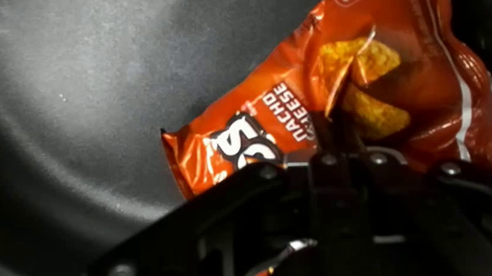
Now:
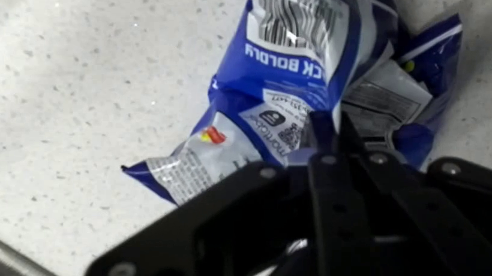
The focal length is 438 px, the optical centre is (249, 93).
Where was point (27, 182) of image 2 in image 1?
out of view
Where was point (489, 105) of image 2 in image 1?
out of view
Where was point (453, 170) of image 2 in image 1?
on the gripper
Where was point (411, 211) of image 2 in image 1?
on the gripper
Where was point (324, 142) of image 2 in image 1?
on the gripper
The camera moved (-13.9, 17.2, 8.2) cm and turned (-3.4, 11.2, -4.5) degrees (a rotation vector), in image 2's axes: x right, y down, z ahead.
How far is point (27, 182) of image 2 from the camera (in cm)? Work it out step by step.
Match in image 1: out of view, so can't triangulate
Depth: about 23.1 cm
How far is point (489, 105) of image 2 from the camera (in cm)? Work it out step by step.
Match in image 1: out of view, so can't triangulate
Depth: about 21.3 cm
